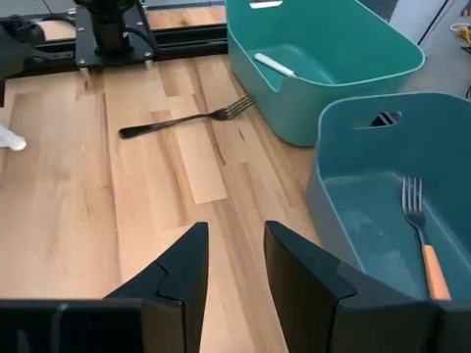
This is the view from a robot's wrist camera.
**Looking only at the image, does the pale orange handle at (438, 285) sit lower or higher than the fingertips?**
In the image, the pale orange handle at (438, 285) appears lower than the fingertips.

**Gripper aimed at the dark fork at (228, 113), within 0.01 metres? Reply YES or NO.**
NO

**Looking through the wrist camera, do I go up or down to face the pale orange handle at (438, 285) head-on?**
Needs to go down.

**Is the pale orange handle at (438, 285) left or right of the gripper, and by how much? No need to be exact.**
Approximately 0.22 metres right.

